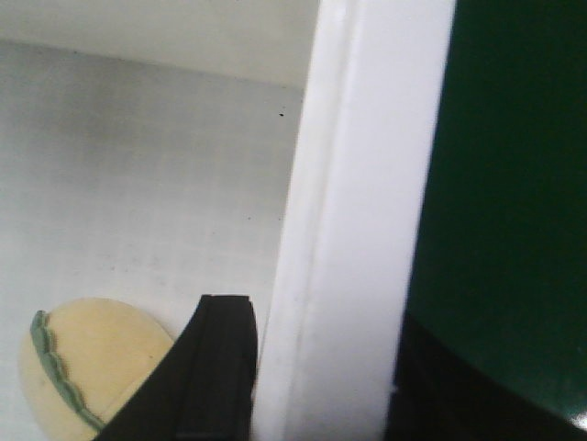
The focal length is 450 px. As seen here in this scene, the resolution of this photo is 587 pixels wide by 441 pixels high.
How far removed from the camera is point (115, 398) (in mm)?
222

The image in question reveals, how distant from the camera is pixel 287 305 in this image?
0.249 ft

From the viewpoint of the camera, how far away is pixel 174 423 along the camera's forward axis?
70 millimetres

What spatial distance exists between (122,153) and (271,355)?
9.44 inches

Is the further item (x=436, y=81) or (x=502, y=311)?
(x=502, y=311)

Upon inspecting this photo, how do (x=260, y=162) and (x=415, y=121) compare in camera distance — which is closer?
(x=415, y=121)

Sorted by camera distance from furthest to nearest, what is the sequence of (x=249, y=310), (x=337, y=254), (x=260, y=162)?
(x=260, y=162) > (x=249, y=310) > (x=337, y=254)

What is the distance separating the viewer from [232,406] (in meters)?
0.075

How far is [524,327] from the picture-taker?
0.299m

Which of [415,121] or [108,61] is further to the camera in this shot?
[108,61]

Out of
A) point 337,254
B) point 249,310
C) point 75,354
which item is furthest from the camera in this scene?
point 75,354

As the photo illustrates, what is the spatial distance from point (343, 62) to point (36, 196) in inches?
10.46

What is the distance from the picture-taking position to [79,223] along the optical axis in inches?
11.08

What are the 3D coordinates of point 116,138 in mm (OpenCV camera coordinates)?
(-111, -44, 288)

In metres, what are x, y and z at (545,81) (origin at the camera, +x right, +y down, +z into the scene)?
(0.170, -0.085, 0.308)

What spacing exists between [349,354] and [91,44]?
0.270 metres

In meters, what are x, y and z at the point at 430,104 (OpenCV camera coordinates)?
(0.023, -0.017, 0.074)

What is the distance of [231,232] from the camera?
28.2 cm

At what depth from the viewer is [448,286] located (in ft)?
0.996

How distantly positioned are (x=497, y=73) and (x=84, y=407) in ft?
1.034

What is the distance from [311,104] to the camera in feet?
0.261

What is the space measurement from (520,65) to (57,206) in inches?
12.37
